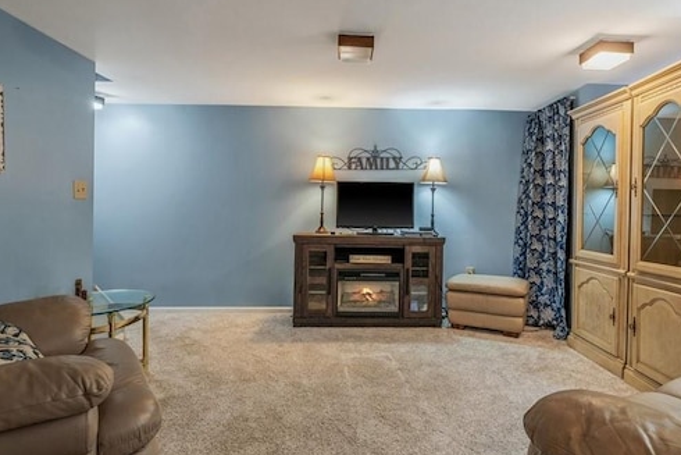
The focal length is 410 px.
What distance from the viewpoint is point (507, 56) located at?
9.19ft

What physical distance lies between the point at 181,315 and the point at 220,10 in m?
3.28

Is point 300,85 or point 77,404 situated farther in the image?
point 300,85

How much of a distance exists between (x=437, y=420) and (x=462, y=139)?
3.17 metres

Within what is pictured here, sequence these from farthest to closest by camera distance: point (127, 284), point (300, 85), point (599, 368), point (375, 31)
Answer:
point (127, 284) > point (300, 85) > point (599, 368) > point (375, 31)

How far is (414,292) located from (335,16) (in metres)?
2.72

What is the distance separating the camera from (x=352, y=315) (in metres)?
4.12

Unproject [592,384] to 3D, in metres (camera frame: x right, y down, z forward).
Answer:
(1.72, 1.06, 2.72)

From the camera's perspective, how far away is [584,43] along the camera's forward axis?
2528 mm

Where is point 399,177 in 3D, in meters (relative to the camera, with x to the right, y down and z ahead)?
(0.68, -0.58, 4.60)

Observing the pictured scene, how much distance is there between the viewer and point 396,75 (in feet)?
11.0

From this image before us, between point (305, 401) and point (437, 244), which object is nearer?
point (305, 401)

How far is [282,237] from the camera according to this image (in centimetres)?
469

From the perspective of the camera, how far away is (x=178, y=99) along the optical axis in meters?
4.40

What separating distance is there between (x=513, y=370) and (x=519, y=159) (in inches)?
98.1

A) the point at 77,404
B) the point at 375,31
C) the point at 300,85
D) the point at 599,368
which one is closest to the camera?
the point at 77,404

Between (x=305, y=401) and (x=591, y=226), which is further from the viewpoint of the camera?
(x=591, y=226)

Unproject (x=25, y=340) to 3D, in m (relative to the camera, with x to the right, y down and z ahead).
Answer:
(-1.32, 0.47, 1.82)

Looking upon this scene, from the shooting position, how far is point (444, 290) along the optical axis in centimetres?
448

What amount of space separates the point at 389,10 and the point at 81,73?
2286 millimetres

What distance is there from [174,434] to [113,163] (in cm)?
346

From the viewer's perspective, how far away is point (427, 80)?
3.43m

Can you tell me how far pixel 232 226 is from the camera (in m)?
4.69
